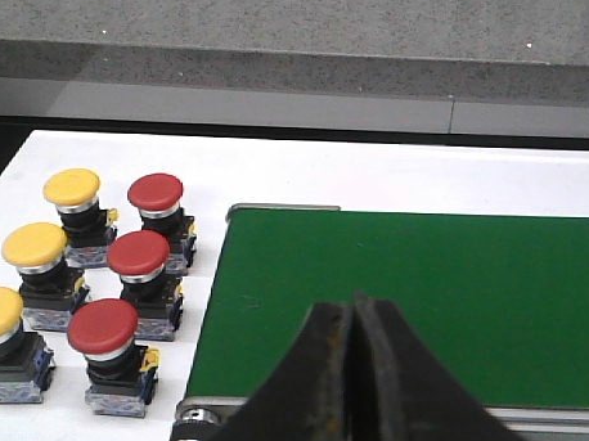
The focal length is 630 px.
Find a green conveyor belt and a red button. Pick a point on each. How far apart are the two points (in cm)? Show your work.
Green conveyor belt: pixel (560, 313), depth ≈ 37.5 cm
Red button: pixel (103, 325), depth ≈ 35.6 cm
Difference in the image plane ≈ 26.3 cm
Depth difference = 37.5 − 35.6 = 1.9 cm
Distance = √(difference in the image plane² + depth difference²) = √(26.3² + 1.9²) = 26.4 cm
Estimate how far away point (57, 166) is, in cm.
58.7
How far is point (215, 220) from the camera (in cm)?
53.5
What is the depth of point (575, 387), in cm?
33.6
